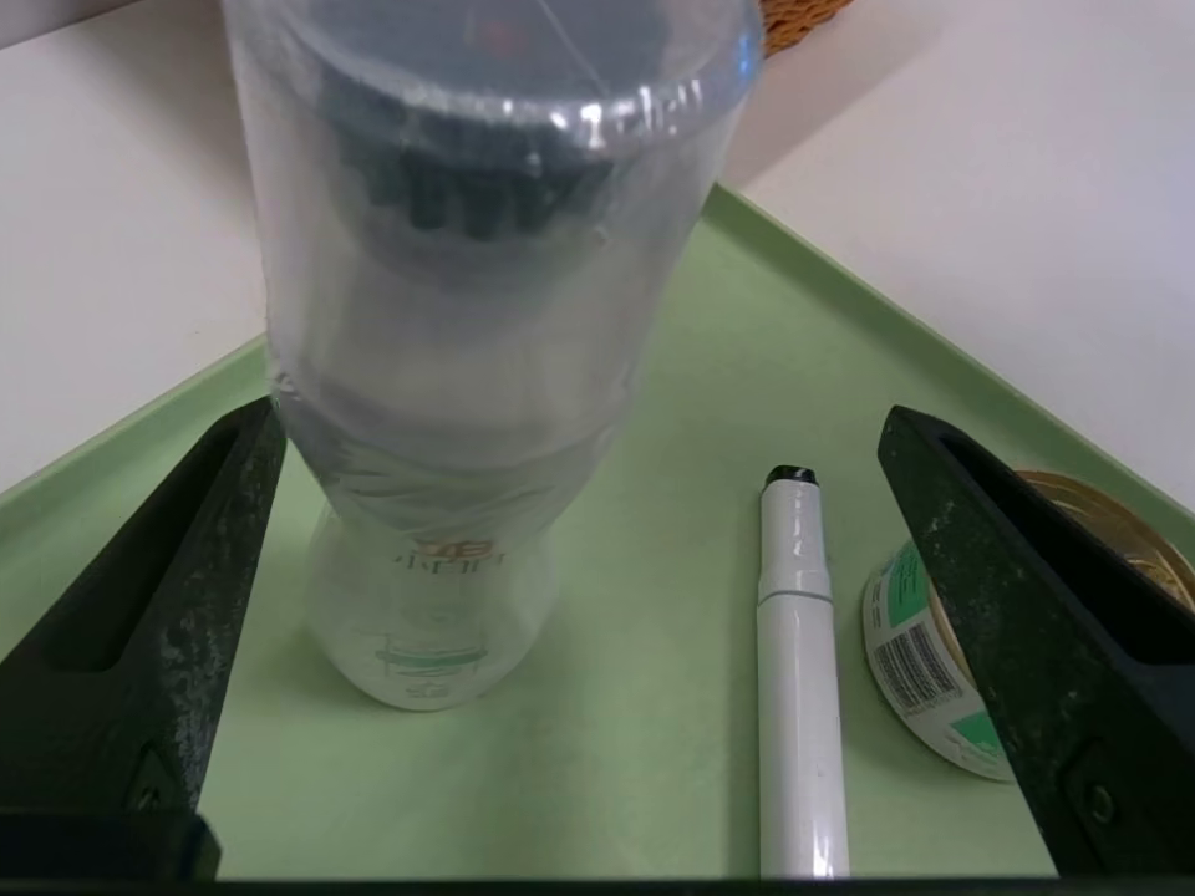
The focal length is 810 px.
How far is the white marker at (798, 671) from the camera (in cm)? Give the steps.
Physical span ≈ 1.7 cm
Edge pixels: (758, 673), (835, 671)
Span in pixels = sqrt((835 - 758)^2 + (673 - 671)^2) = 77 px
Distance = focal length * physical span / span in pixels = 810 * 1.7 / 77 = 17.9 cm
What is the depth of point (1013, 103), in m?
0.339
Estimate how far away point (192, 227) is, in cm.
24.4
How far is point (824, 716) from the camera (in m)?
0.172
